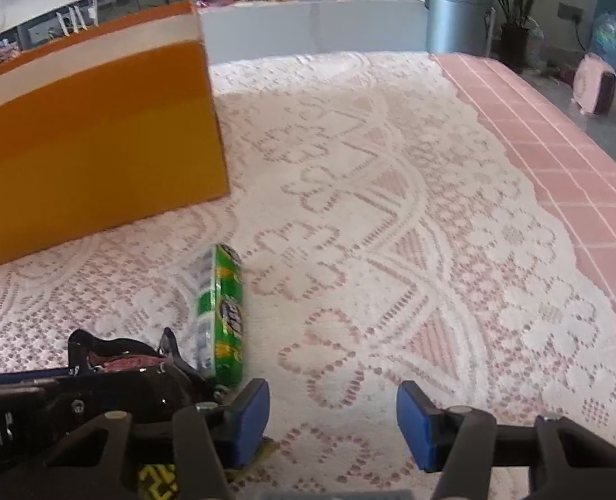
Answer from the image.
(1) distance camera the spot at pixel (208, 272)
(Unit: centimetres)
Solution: About 21.0 centimeters
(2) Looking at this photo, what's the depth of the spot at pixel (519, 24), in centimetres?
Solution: About 155.2 centimeters
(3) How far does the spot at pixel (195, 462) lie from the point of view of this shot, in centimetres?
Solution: About 6.7 centimeters
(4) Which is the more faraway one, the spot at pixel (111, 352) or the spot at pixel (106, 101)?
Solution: The spot at pixel (106, 101)
